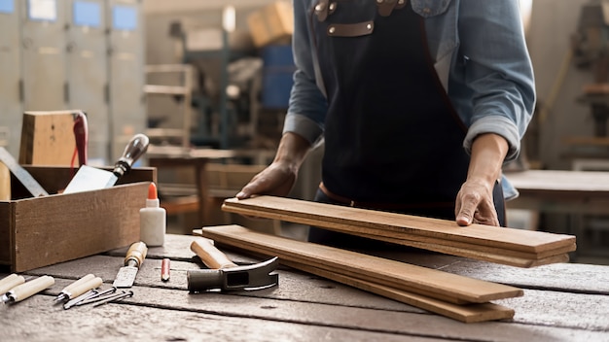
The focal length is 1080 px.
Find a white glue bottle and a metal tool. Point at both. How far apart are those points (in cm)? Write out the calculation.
White glue bottle: at (153, 220), depth ≈ 207.5 cm
Metal tool: at (228, 271), depth ≈ 171.5 cm
Offset in the image plane ≈ 18.2 cm
Depth offset = 207.5 - 171.5 = 36.0 cm
Distance = √(offset in the image plane² + depth offset²) = √(18.2² + 36.0²) = 40.3 cm
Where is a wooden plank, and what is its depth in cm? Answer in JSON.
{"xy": [397, 222], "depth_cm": 179.5}
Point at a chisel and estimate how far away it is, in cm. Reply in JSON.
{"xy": [80, 287], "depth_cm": 169.9}
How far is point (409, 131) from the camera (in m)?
2.103
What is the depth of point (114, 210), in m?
2.045
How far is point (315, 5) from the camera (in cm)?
220.7
